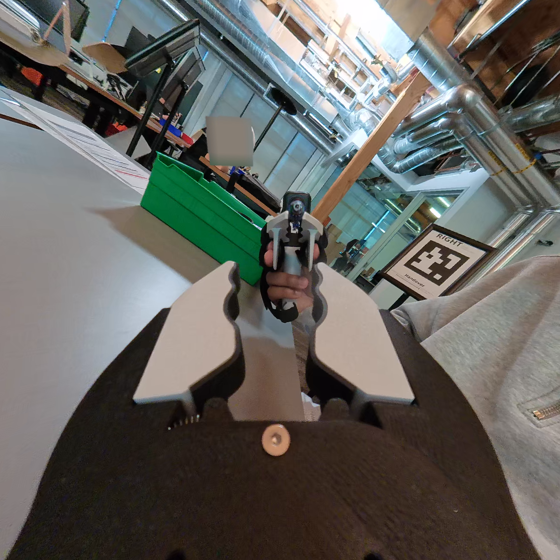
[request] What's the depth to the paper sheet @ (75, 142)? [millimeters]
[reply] 496 mm.
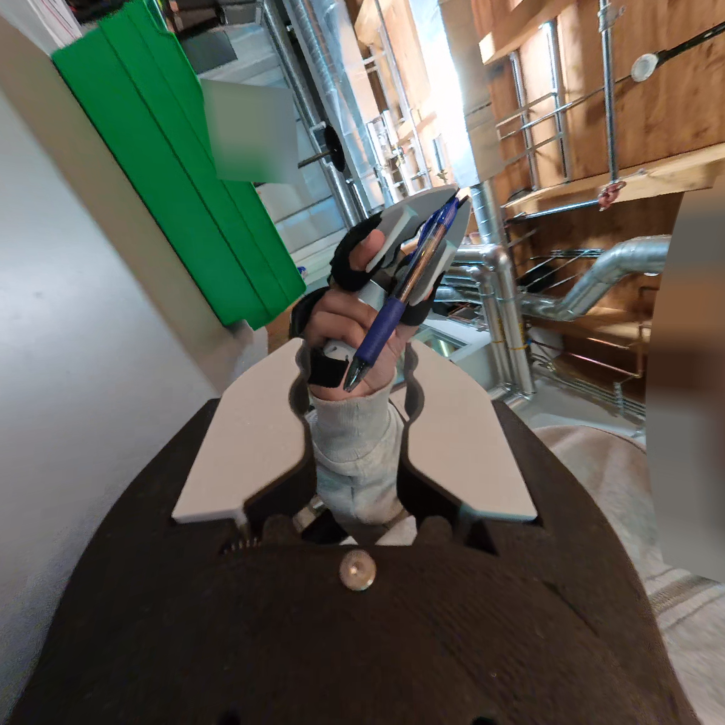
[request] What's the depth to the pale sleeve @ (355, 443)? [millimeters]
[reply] 296 mm.
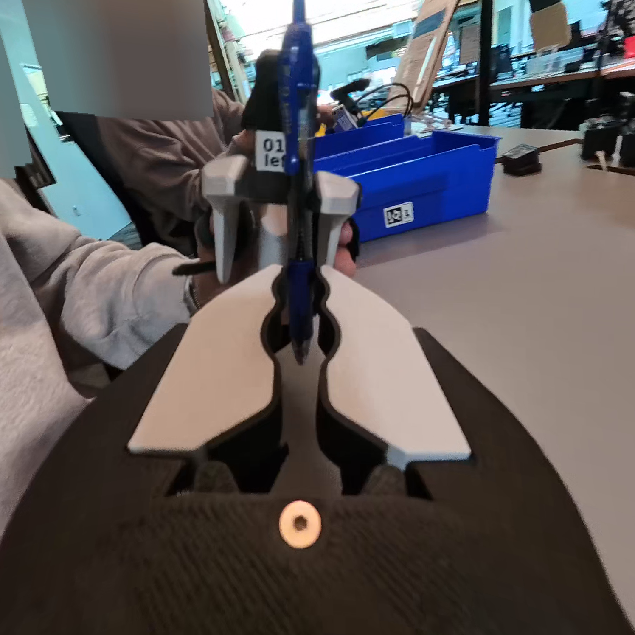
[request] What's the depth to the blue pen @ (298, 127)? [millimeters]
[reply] 98 mm.
